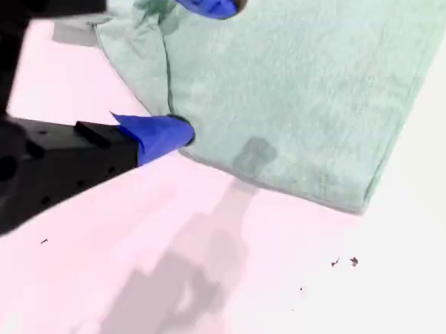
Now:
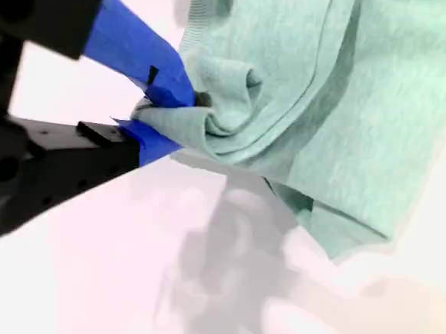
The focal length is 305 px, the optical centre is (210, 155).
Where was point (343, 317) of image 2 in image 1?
[181, 194]
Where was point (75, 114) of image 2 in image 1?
[58, 76]
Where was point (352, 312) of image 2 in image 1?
[187, 190]
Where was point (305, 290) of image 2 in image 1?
[164, 181]
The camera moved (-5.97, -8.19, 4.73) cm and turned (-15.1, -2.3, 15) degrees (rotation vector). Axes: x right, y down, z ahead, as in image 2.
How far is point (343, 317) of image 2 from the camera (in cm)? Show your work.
In image 1: (181, 194)
Lens distortion: small
Without the rotation = (181, 194) rotated by (15.1, 2.3, -15) degrees = (194, 119)
Shift in y = 119 - 317 = -198 px
Pixels from centre = 119 - 155 = -36 px
Depth = (focal length * move down - pixels from centre * move ahead) / shift = (305 * (-8.19) - (-36) * 4.73) / (-198) = (-2497.95 - (-170.28)) / (-198) = -2327.67 / (-198) = 11.8 cm
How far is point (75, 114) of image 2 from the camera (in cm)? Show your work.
In image 1: (58, 76)
Lens distortion: small
Without the rotation = (58, 76) rotated by (15.1, 2.3, -15) degrees = (33, 31)
Shift in y = 31 - 114 = -83 px
Pixels from centre = 31 - 155 = -124 px
Depth = (focal length * move down - pixels from centre * move ahead) / shift = (305 * (-8.19) - (-124) * 4.73) / (-83) = (-2497.95 - (-586.52)) / (-83) = -1911.43 / (-83) = 23.0 cm
